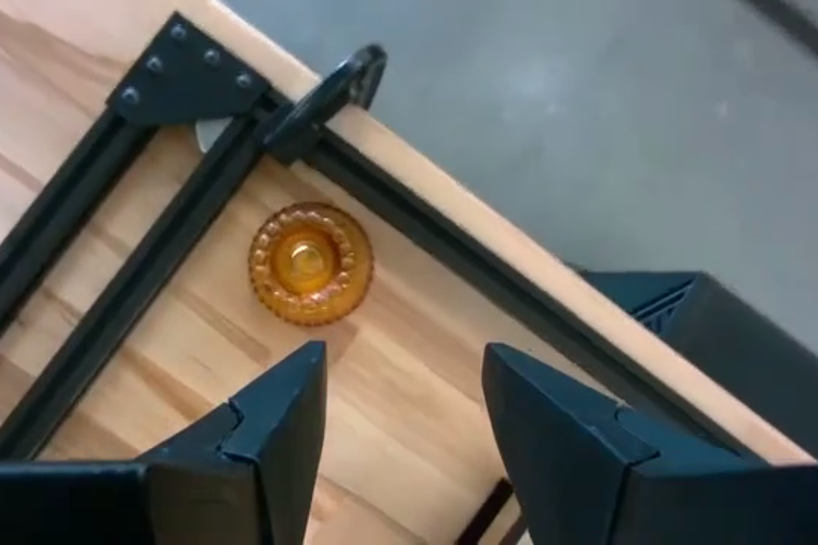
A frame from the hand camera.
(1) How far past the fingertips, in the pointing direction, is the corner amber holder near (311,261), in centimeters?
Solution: 15.9 cm
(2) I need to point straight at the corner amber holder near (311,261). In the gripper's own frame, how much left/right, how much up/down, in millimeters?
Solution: left: 39 mm and down: 28 mm
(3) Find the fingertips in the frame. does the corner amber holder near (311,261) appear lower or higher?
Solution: higher
